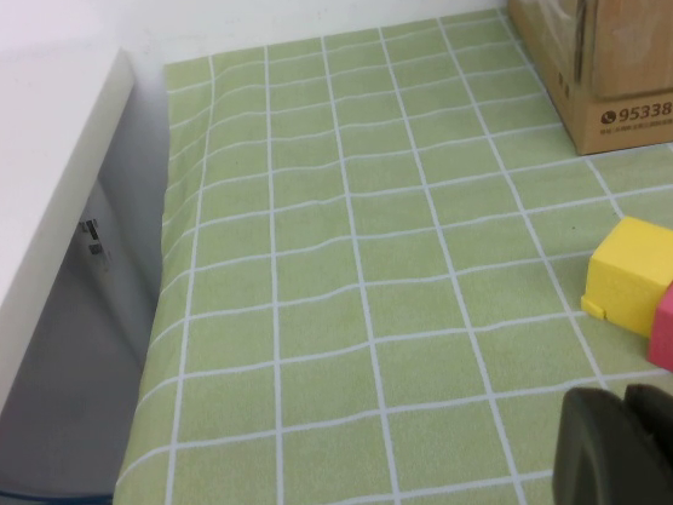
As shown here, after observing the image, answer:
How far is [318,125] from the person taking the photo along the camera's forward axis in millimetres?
521

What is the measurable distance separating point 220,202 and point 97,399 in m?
0.53

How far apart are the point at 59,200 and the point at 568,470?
428mm

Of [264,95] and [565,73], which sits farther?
[264,95]

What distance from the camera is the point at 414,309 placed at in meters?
0.37

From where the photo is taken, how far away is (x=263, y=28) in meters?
0.62

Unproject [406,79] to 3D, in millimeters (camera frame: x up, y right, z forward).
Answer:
(130, 52, 551)

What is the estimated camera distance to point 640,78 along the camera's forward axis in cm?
40.5

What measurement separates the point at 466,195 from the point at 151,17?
1.090 ft

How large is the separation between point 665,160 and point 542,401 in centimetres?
19.0

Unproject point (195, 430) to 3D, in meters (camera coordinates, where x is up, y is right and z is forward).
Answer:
(-0.082, -0.065, 0.338)

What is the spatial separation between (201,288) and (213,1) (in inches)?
11.85

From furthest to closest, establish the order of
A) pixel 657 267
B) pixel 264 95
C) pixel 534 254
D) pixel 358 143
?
pixel 264 95 > pixel 358 143 > pixel 534 254 > pixel 657 267

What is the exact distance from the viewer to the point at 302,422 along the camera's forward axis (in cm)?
33.2

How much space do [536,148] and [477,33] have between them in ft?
0.55

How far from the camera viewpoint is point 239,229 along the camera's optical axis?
17.53 inches

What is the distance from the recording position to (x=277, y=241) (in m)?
0.43

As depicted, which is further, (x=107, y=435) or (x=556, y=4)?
(x=107, y=435)

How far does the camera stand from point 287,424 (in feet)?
1.09

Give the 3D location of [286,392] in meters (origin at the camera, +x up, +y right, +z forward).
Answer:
(-0.067, -0.024, 0.345)

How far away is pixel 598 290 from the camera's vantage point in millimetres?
341

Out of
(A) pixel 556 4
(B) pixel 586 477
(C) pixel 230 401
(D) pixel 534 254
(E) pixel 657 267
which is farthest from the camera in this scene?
(A) pixel 556 4

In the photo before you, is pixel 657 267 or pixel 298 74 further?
pixel 298 74
